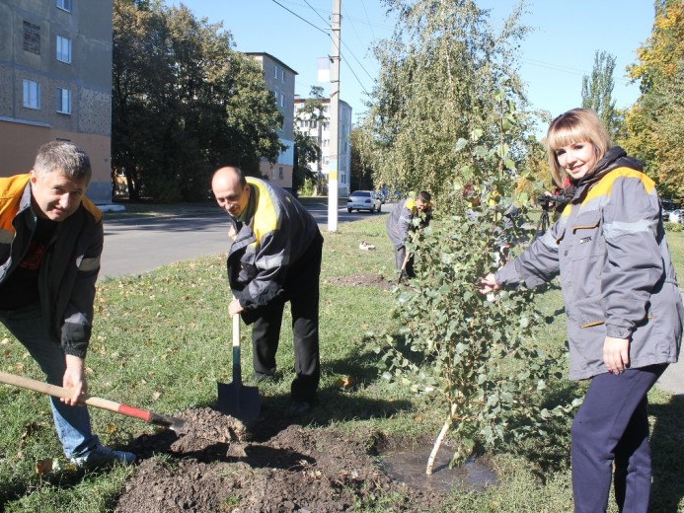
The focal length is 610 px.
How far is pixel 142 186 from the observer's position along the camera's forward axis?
39.6m

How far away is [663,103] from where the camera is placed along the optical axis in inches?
1030

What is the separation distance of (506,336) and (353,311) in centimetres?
446

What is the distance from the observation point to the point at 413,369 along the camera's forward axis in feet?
11.5

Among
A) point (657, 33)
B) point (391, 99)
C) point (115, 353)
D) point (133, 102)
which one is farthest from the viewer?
point (133, 102)

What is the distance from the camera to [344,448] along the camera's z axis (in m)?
3.65

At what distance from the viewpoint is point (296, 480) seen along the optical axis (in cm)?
312

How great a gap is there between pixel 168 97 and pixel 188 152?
155 inches

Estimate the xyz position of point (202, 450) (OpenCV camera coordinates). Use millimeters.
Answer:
(-791, 1103, 3490)

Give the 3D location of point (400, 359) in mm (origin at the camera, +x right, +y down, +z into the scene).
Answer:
(352, 623, 3705)

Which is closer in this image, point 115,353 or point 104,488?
point 104,488

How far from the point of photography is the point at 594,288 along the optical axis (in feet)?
8.16

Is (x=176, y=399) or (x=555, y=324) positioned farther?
(x=555, y=324)

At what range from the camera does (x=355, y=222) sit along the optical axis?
87.5 feet

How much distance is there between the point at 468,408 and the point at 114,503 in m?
1.89

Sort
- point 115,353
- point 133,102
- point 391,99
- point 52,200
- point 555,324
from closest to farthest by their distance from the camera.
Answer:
point 52,200, point 115,353, point 555,324, point 391,99, point 133,102

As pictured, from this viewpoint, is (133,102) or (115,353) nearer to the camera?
(115,353)

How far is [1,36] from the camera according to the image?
25539mm

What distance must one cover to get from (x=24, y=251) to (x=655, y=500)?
3453 millimetres

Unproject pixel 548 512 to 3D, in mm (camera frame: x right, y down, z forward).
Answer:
(1054, 1309, 3133)

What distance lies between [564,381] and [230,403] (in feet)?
9.30

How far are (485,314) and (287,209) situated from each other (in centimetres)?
150

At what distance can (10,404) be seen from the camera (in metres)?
3.99
